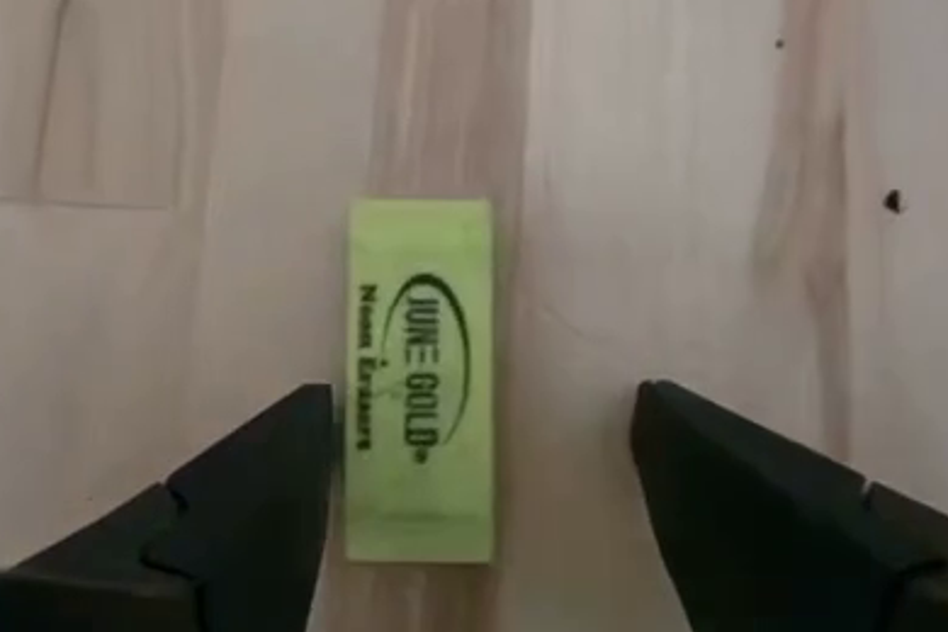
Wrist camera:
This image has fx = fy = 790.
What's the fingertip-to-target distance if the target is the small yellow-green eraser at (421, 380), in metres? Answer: 0.012 metres
